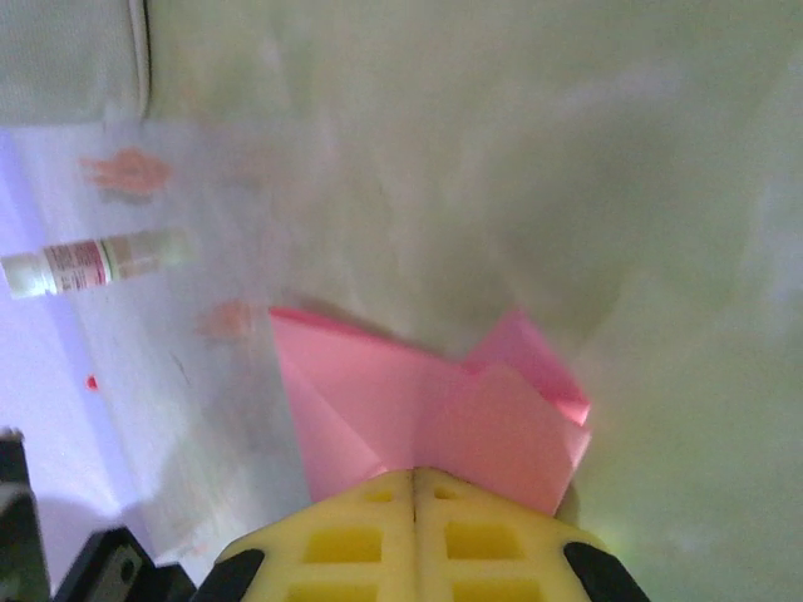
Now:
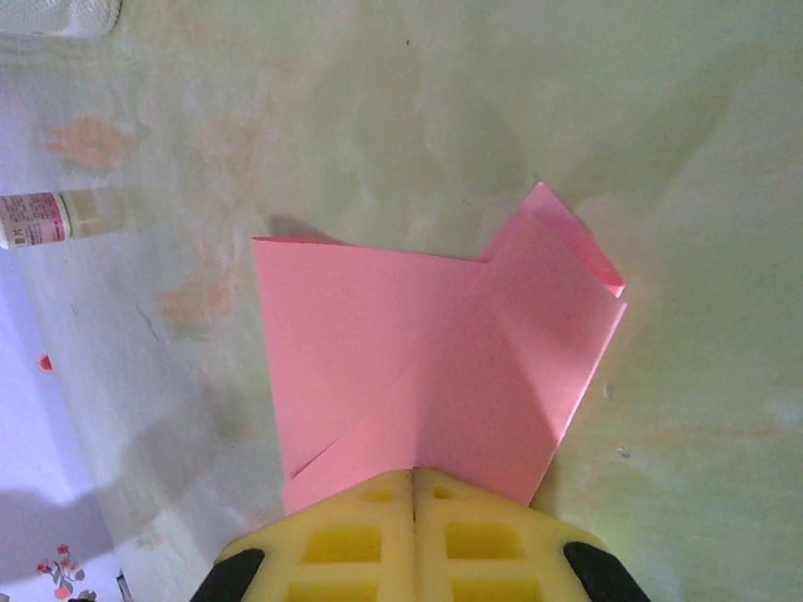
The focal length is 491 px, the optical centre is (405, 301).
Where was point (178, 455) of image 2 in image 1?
[211, 485]
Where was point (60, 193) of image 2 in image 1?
[101, 240]
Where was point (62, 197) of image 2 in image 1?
[103, 244]
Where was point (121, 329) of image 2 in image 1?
[157, 366]
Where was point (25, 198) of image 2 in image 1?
[71, 247]
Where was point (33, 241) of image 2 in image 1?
[78, 285]
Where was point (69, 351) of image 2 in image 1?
[112, 376]
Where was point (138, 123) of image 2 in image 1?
[166, 198]
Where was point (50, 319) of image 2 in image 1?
[94, 344]
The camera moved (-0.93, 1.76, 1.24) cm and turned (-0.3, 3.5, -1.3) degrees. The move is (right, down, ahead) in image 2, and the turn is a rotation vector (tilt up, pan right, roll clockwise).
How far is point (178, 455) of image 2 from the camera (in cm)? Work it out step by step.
In image 1: (211, 485)
Lens distortion: small
Without the rotation = (211, 485) rotated by (0.3, -3.5, 1.3) degrees = (172, 482)
Disparity in y = 482 - 455 = 27 px
Pixels from centre = 482 - 301 = 181 px
Depth = (focal length · move down - pixels from centre · move ahead) / disparity = (491 · 1.76 - 181 · 1.24) / 27 = (864.16 - 224.44) / 27 = 639.72 / 27 = 23.7 cm
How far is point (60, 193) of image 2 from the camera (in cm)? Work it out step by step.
In image 1: (101, 240)
Lens distortion: small
Without the rotation = (101, 240) rotated by (0.3, -3.5, 1.3) degrees = (59, 227)
Disparity in y = 227 - 193 = 34 px
Pixels from centre = 227 - 301 = -74 px
Depth = (focal length · move down - pixels from centre · move ahead) / disparity = (491 · 1.76 - (-74) · 1.24) / 34 = (864.16 - (-91.76)) / 34 = 955.92 / 34 = 28.1 cm
